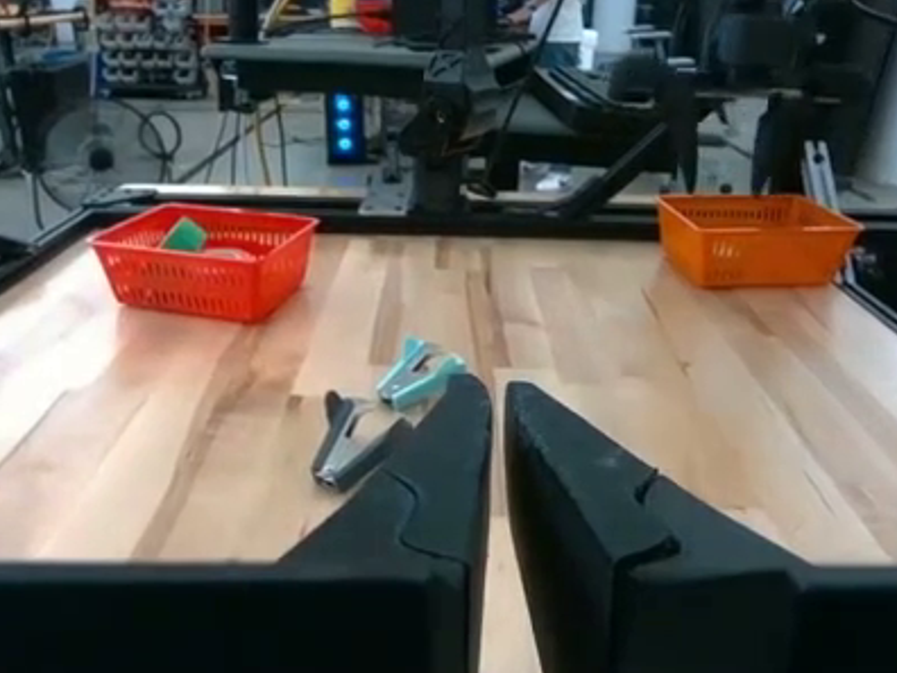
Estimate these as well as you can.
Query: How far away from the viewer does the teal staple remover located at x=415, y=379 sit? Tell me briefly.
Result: I'd say 469 mm.
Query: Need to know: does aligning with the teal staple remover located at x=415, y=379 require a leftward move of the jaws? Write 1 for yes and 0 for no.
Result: 1
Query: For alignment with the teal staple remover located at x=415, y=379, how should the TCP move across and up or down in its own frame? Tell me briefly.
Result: Go 21 mm left and 163 mm down.
